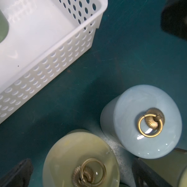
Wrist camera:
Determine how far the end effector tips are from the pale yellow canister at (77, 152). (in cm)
approximately 1.0 centimeters
